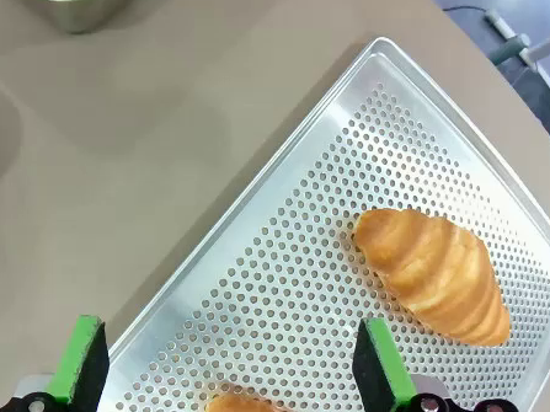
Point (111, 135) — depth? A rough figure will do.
253 mm.

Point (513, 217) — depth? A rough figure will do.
337 mm.

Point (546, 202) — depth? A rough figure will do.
355 mm.

